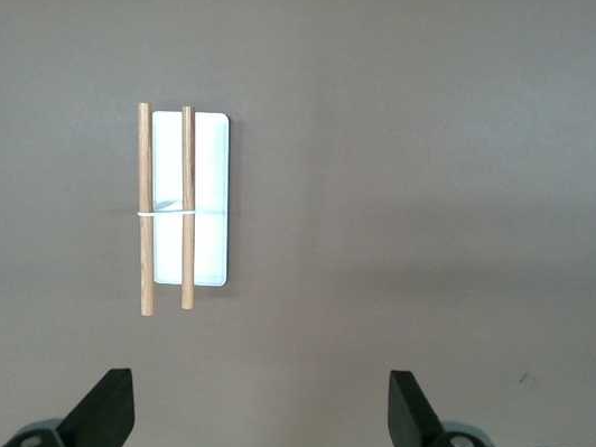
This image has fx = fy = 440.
Query: Which one is less deep in the scene, the surface at 111,440 or the surface at 220,401?
A) the surface at 220,401 B) the surface at 111,440
Result: B) the surface at 111,440
Query: How far away from the viewer does the surface at 360,31 sit?
A) 57.9cm B) 101.5cm C) 178.0cm D) 33.0cm
Result: A) 57.9cm
Query: Please tell me the depth of the surface at 366,182 as seen from the camera.
A) 256.9cm B) 29.3cm C) 60.5cm D) 124.6cm
Result: C) 60.5cm
Query: Can you tell how far the surface at 485,235 is from the camera?
A) 248.0cm B) 97.8cm C) 155.7cm D) 61.4cm
Result: D) 61.4cm
Query: How far is the surface at 234,91 from me, looking through this camera?
A) 27.2cm B) 127.4cm C) 58.9cm D) 275.7cm
Result: C) 58.9cm
Query: Could you work out the distance between the surface at 485,235 and the surface at 366,182?
A) 10.7cm B) 18.5cm
Result: B) 18.5cm
Query: So how far away from us is the surface at 177,234 in this picture?
A) 28.1cm B) 13.1cm C) 6.1cm D) 60.5cm
Result: D) 60.5cm
